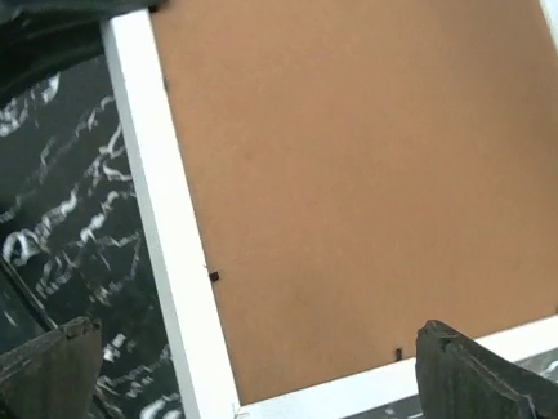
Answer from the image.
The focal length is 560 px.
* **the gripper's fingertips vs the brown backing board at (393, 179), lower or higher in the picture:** lower
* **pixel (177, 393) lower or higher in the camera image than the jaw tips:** lower
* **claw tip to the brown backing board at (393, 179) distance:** 173mm
